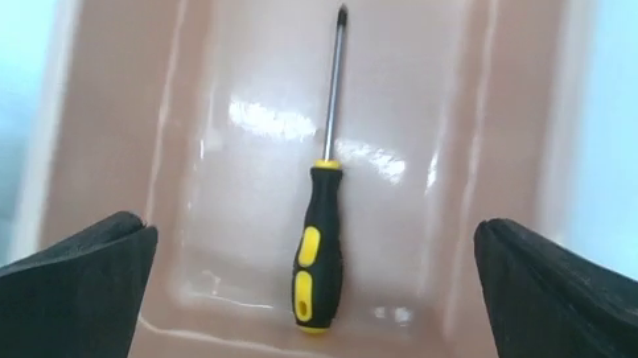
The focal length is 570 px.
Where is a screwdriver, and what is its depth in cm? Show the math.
Position in the image: (316, 271)
Edges: (312, 333), (342, 6)
Apparent size = √((342 - 312)² + (333 - 6)²) = 328 px
Actual size ≈ 18.7 cm
Distance = focal length × actual size / apparent size = 570 × 18.7 / 328 = 32.5 cm
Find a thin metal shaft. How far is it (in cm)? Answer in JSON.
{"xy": [344, 13], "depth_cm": 33.4}
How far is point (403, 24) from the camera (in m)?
0.335
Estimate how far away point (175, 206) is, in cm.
33.0
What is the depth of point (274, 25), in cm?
33.7
